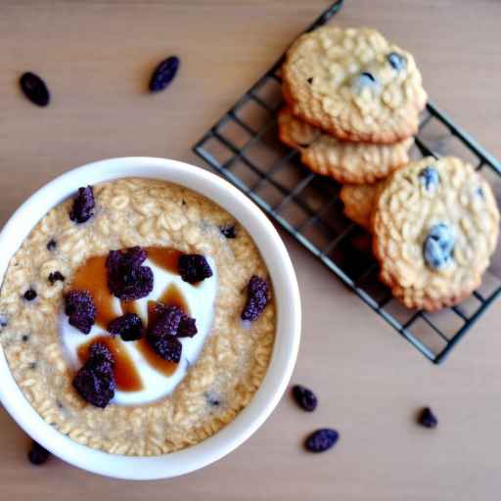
### What is the longest dimension of the raisin @ (96, 377)? Answer in cm. A rough figure will do.
3 cm.

### please estimate depth for the raisin @ (96, 377)
Answer in cm. A rough figure will do.
48 cm.

